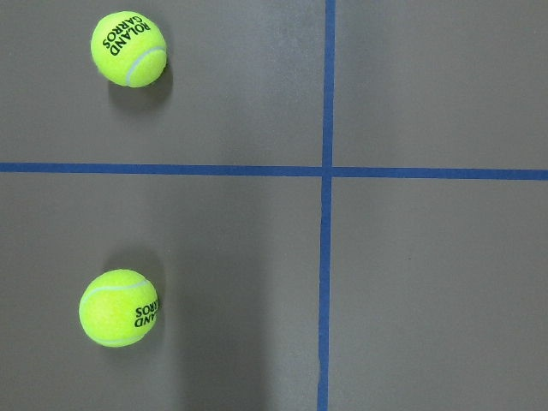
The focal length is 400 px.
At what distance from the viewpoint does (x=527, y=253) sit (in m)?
0.381

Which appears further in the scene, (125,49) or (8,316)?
(8,316)

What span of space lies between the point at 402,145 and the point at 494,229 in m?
0.121

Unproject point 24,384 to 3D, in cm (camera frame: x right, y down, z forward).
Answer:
(-25.6, 18.5, 40.3)

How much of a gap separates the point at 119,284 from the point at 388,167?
276 mm

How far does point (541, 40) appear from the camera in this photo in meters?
0.393

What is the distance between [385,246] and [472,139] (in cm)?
13.6

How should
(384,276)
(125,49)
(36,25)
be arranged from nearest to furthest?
(125,49) → (384,276) → (36,25)

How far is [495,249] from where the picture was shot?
0.383 meters

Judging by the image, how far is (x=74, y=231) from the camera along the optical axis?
410mm

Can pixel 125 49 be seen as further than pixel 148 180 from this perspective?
No

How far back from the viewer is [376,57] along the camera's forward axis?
0.402 meters

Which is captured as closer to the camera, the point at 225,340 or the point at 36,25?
the point at 225,340

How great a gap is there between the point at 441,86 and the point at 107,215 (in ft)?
1.196

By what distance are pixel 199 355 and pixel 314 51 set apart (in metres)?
0.330

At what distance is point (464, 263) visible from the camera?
0.384 metres

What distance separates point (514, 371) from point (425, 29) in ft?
1.135

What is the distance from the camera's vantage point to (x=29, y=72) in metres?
0.425

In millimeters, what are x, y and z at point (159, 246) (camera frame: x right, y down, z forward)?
(-117, 43, 404)

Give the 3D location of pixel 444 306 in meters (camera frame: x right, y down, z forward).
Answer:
(0.165, 0.099, 0.382)

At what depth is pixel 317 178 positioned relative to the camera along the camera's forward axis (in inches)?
15.67

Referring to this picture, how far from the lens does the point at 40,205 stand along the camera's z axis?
41.4 cm

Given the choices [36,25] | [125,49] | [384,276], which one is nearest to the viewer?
[125,49]
